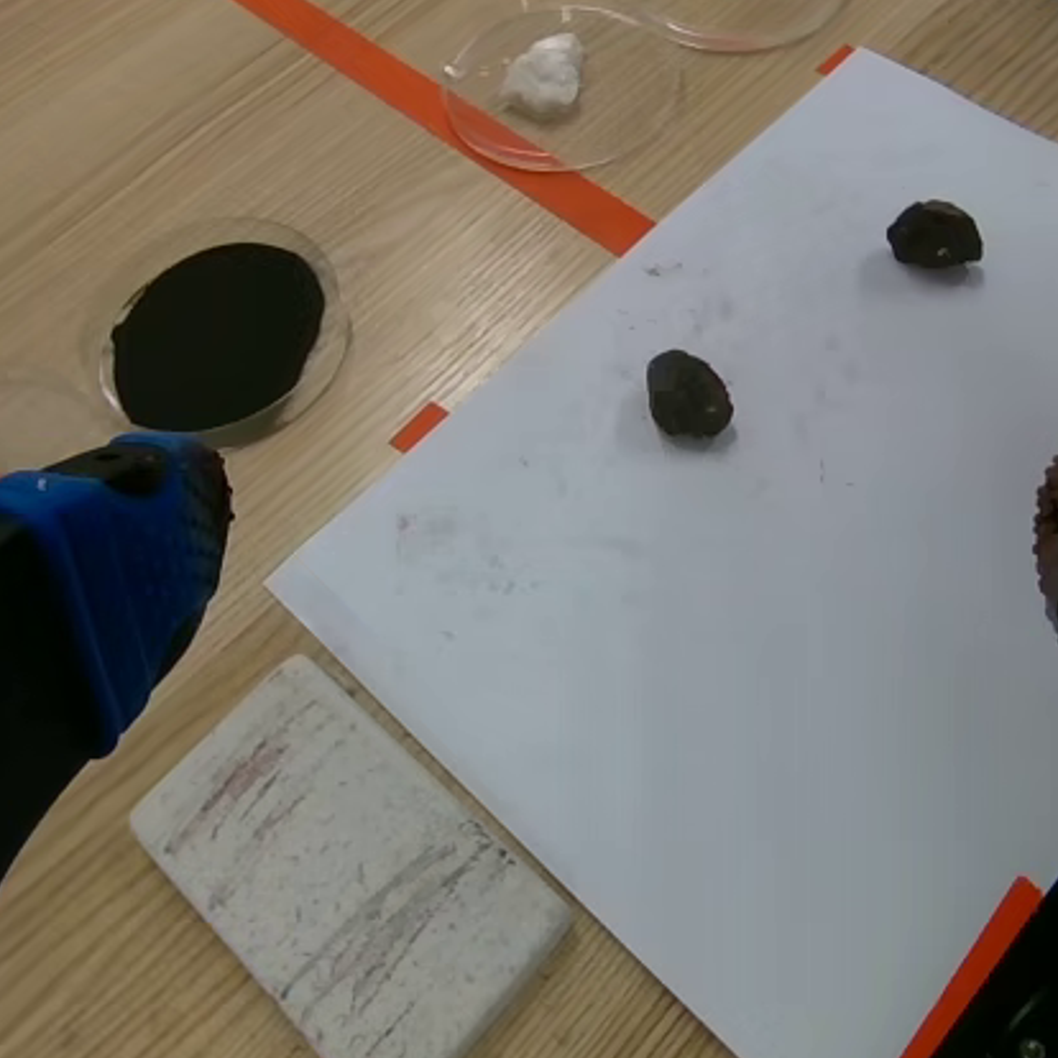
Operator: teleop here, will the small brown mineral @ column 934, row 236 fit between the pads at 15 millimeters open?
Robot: nope
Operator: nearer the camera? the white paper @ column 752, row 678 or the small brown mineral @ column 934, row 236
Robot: the white paper
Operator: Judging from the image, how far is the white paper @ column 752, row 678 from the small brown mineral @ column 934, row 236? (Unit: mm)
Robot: 154 millimeters
